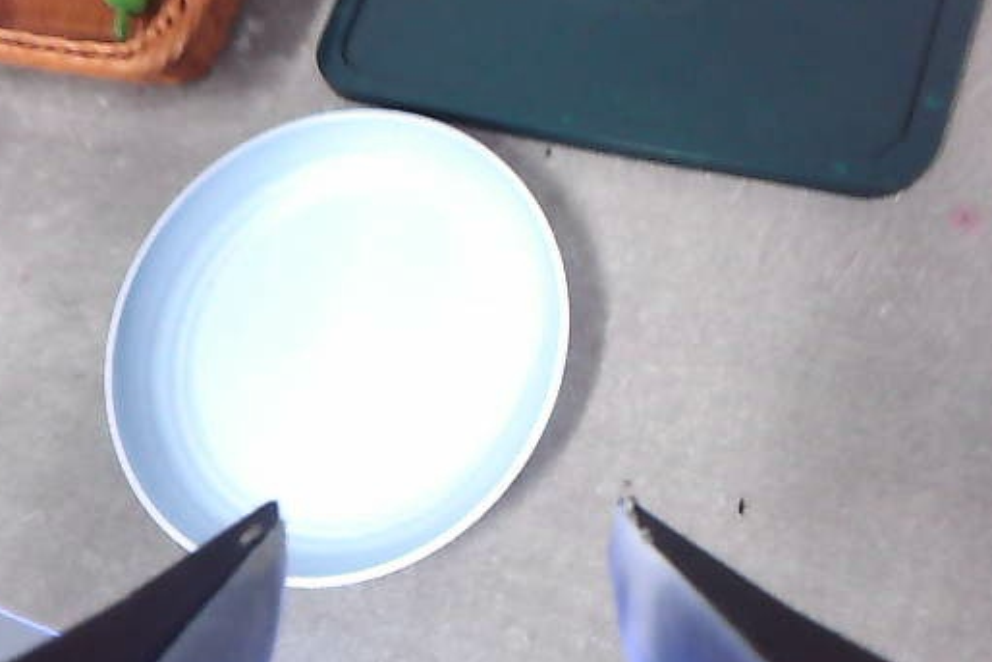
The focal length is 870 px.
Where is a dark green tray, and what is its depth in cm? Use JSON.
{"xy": [666, 22], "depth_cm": 36.8}
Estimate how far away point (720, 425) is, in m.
0.321
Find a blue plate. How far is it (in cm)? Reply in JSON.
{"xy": [340, 340], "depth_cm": 37.2}
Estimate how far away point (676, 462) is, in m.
0.321
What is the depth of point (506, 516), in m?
0.334
